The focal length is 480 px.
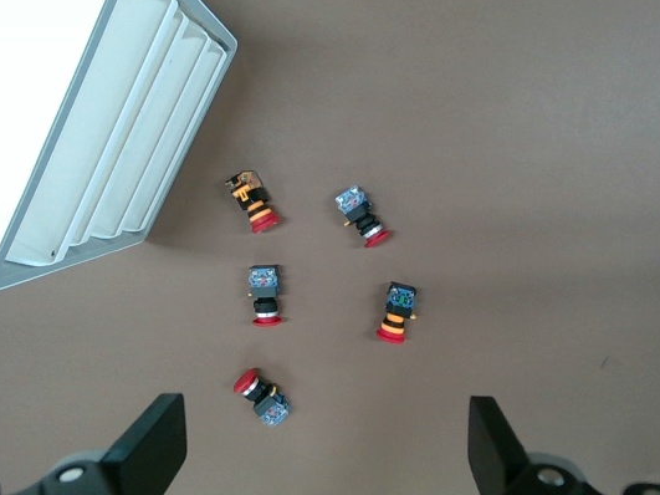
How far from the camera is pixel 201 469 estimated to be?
701 mm

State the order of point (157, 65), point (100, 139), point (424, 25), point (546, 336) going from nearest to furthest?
point (100, 139) < point (157, 65) < point (424, 25) < point (546, 336)

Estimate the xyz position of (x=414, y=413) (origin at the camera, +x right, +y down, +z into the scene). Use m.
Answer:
(0.119, 0.233, 0.673)

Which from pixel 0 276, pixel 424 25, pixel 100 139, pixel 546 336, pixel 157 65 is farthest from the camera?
pixel 546 336

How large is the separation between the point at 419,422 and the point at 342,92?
1.514ft

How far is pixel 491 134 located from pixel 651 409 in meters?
0.454

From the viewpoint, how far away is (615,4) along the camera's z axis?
579 millimetres

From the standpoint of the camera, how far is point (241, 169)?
0.632m

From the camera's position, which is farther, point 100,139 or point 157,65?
point 157,65

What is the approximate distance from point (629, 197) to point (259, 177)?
49.1 centimetres

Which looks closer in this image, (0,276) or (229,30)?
(0,276)

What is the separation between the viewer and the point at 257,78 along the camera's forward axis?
0.612 meters

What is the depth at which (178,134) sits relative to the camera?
0.590 m

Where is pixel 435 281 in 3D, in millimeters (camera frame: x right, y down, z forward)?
(142, 46, 643)

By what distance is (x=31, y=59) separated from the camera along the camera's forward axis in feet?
1.123

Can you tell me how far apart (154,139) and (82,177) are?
0.132 meters

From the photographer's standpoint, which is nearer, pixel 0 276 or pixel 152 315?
pixel 0 276

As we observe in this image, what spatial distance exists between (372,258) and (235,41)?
1.054ft

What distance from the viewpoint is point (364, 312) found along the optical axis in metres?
0.654

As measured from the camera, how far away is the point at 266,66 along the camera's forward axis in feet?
1.999

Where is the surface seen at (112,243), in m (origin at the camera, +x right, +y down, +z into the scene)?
(-0.247, -0.005, 0.561)

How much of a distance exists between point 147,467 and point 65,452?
0.703 m

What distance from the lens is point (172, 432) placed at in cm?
14.7
